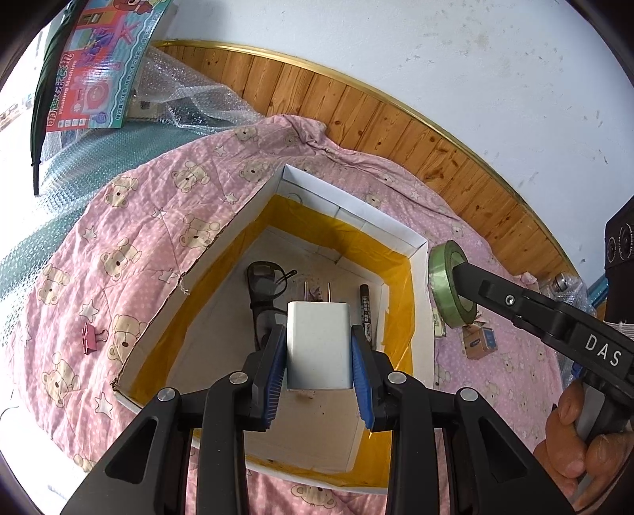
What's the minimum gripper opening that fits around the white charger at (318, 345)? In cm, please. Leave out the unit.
3
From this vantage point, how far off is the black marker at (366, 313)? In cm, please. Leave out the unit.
34
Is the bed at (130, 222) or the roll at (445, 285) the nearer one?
roll
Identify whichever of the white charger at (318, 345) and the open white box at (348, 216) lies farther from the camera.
open white box
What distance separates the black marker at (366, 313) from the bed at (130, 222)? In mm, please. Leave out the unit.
384
